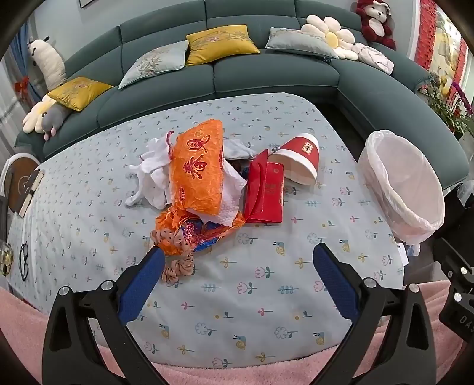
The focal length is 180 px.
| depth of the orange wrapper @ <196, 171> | 229 millimetres |
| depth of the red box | 231 millimetres |
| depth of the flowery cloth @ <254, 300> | 193 millimetres |
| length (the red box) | 97 millimetres |
